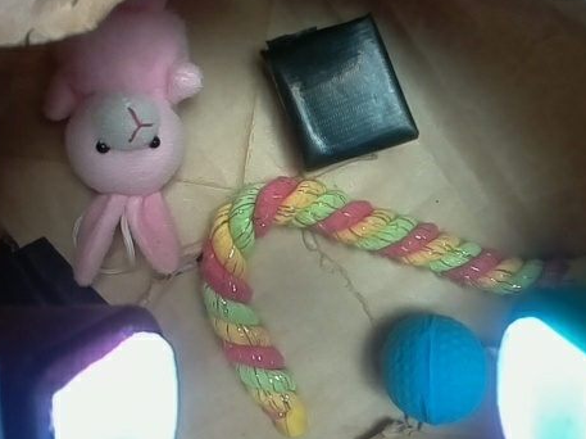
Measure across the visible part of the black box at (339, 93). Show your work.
Physical size ≈ 4.8 cm
Edges: (314, 28), (363, 154)
Size in the image = √((363 - 314)² + (154 - 28)²) = 135 px
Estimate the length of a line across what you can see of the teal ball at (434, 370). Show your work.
Physical size ≈ 4.1 cm
Edges: (434, 315), (434, 425)
Size in the image = 425 - 315 = 110 px
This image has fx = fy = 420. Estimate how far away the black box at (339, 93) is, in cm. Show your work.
Distance from the camera = focal length × physical size / size in the image = 420 × 4.8 / 135 = 14.9 cm
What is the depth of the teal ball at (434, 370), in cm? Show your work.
Distance from the camera = focal length × physical size / size in the image = 420 × 4.1 / 110 = 15.7 cm
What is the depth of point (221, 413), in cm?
16.5
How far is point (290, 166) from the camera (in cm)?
17.0
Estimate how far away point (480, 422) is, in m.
0.19
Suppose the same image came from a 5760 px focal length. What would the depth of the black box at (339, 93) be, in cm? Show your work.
Distance from the camera = focal length × physical size / size in the image = 5760 × 4.8 / 135 = 204.8 cm
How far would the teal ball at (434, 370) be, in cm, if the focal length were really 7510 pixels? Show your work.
Distance from the camera = focal length × physical size / size in the image = 7510 × 4.1 / 110 = 279.9 cm
